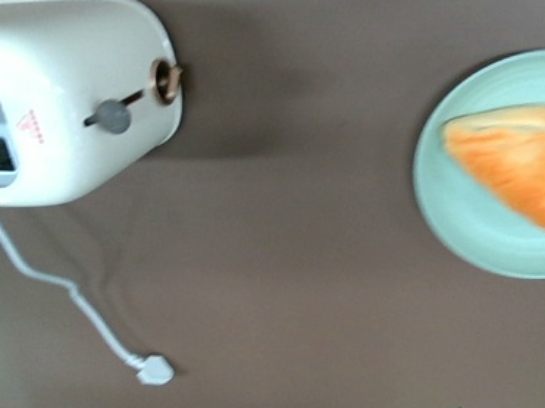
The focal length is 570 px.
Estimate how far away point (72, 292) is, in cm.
66.2
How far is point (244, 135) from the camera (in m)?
0.52
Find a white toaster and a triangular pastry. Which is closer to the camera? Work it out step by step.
White toaster: pixel (77, 71), depth ≈ 38.1 cm
Triangular pastry: pixel (531, 154), depth ≈ 42.7 cm
Compare the depths: 38.1 < 42.7
Answer: white toaster
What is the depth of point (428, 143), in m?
0.47
